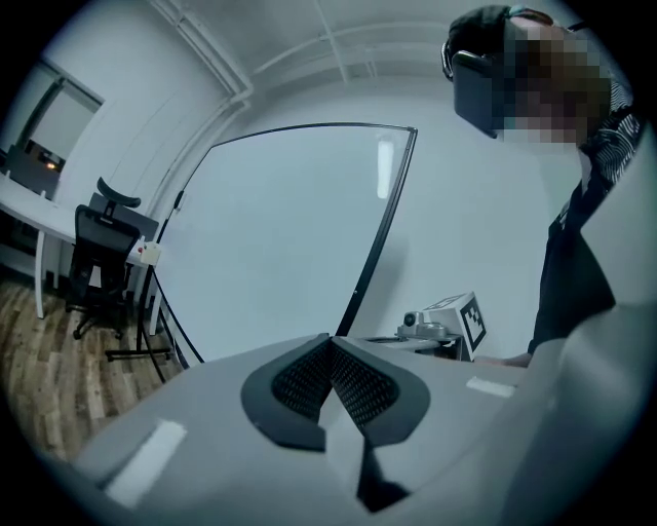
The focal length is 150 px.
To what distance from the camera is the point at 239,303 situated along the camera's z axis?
0.38 meters

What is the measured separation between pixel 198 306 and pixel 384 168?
28.30 inches

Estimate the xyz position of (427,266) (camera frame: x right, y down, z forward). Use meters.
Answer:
(0.417, 0.019, 0.594)

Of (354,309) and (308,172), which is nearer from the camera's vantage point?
(354,309)

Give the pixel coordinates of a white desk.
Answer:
[21,200]

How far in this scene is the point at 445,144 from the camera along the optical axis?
26.96 inches

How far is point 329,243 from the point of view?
13.61 inches

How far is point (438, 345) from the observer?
0.14m

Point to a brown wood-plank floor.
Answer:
[41,360]

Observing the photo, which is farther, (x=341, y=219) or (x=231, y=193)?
(x=231, y=193)

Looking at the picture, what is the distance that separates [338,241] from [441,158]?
0.90 m

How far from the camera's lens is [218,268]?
17.39 inches

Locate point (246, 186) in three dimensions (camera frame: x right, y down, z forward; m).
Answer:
(-0.302, -0.278, 0.498)

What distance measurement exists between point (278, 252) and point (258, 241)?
85 millimetres

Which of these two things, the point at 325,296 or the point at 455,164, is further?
the point at 455,164

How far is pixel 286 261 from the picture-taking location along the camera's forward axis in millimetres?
367

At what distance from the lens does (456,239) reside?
0.57 m

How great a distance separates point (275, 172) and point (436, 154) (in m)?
0.90

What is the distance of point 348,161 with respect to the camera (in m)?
0.39
